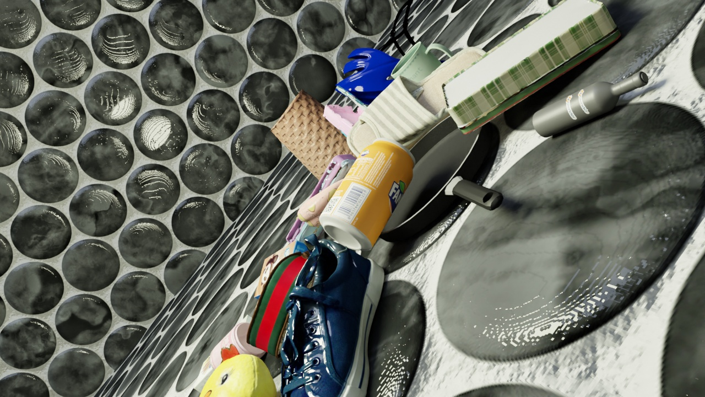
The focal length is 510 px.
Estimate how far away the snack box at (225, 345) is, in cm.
98.0
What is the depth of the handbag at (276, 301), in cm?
75.8
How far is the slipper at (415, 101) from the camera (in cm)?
82.9
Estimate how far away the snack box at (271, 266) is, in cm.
98.6
